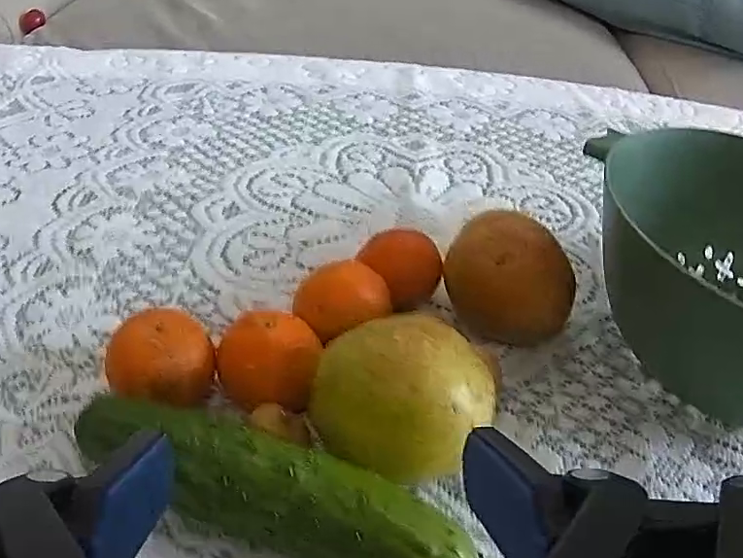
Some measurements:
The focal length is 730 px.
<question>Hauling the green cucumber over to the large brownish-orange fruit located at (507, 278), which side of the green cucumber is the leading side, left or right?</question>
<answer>right</answer>
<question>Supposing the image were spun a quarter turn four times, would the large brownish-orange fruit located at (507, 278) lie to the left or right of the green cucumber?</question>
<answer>right</answer>
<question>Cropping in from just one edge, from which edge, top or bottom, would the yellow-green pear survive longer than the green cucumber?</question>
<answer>bottom</answer>
